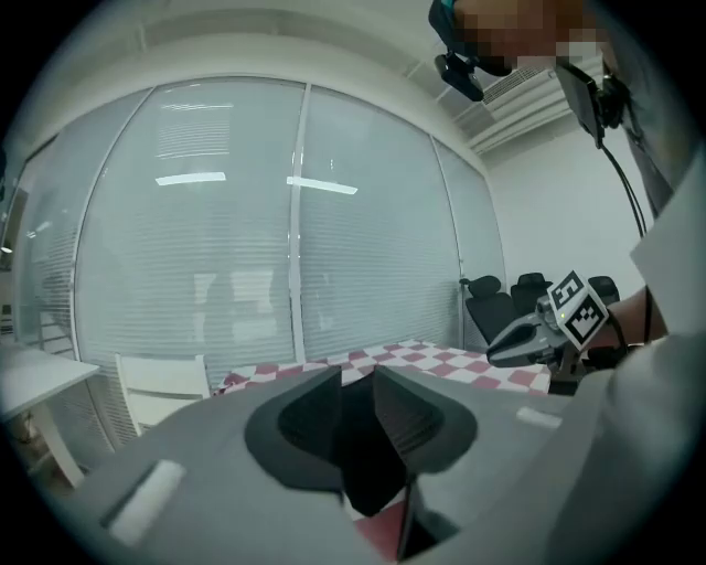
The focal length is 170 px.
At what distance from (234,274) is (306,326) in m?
0.329

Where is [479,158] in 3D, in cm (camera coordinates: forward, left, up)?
(163.9, -169.7, 172.1)

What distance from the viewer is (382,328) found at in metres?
0.764

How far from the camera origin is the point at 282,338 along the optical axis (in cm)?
57.3

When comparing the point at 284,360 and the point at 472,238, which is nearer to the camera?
the point at 284,360

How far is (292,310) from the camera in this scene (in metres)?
0.583

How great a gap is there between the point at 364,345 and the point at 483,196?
79.48 inches

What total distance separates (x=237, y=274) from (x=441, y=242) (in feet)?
3.705

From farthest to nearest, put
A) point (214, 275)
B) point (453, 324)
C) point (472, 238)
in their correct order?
1. point (472, 238)
2. point (453, 324)
3. point (214, 275)

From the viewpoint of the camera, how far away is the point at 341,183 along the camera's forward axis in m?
0.728

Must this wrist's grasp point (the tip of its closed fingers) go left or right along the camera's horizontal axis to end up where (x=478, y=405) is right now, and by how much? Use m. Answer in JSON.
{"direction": "right", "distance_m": 0.040}

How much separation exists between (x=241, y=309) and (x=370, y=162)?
37.86 inches

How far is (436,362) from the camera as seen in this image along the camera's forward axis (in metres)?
0.501

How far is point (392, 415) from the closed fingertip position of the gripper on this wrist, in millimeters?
40

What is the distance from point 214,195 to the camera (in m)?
0.484

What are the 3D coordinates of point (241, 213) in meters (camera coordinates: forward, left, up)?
(0.533, 0.437, 0.267)

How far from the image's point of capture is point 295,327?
0.579 metres

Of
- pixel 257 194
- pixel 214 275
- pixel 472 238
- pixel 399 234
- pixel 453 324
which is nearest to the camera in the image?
pixel 214 275

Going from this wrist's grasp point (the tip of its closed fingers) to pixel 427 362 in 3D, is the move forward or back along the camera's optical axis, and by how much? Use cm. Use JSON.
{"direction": "forward", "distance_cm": 40.4}

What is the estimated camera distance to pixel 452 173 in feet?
3.941

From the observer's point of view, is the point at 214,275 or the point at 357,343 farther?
the point at 357,343

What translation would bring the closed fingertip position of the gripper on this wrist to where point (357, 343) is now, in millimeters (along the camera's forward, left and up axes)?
(597, -2, -214)

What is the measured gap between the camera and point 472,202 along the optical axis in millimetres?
1299

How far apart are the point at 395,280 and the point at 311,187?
0.594m

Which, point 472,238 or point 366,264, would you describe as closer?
point 366,264

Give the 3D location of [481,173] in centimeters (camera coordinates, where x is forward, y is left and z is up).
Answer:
(156.5, -158.3, 138.1)

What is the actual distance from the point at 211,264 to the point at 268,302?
10.06 inches
